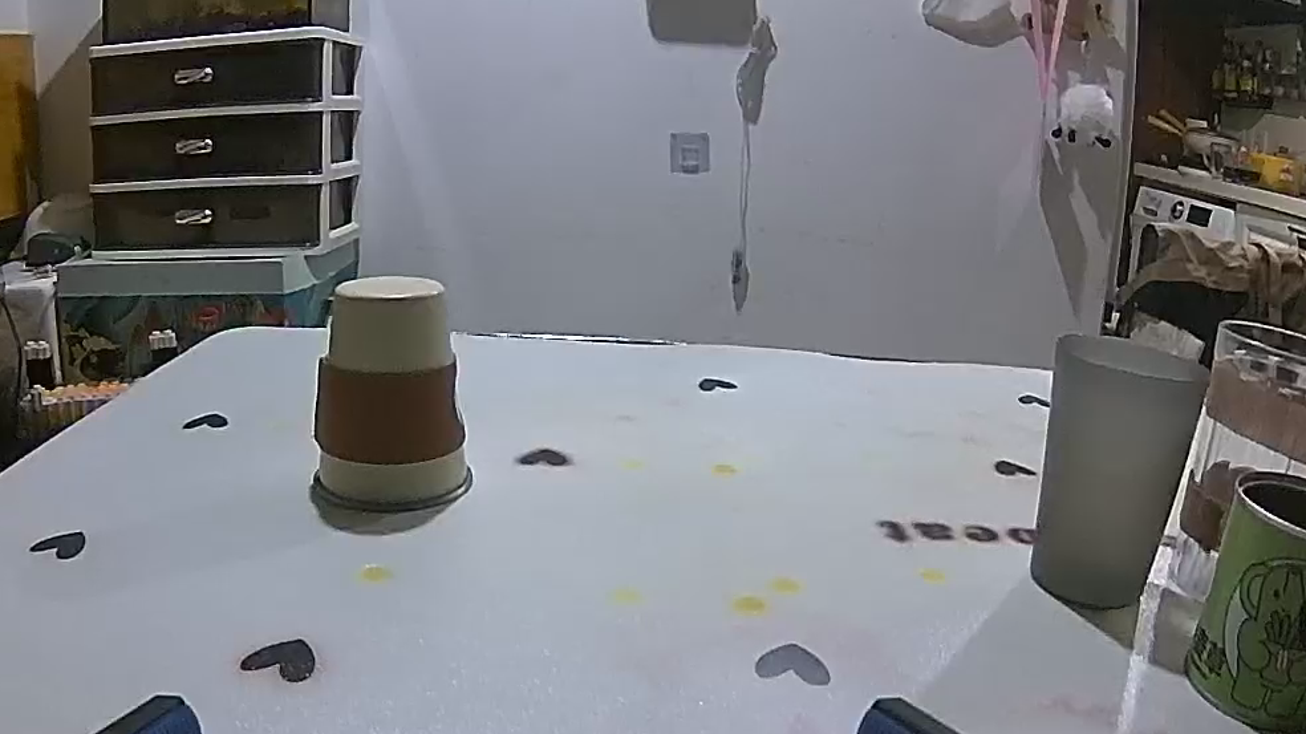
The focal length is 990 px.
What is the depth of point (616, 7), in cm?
121.2
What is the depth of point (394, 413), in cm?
46.8
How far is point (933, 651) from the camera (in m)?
0.360
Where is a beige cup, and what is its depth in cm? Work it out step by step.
Location: (386, 377)
Edges: (387, 276), (393, 510)
Apparent size = √((393 − 387)² + (510 − 276)²) = 234 px
Real size ≈ 11.3 cm
Depth = focal length × real size ÷ apparent size = 990 × 11.3 ÷ 234 = 47.8 cm
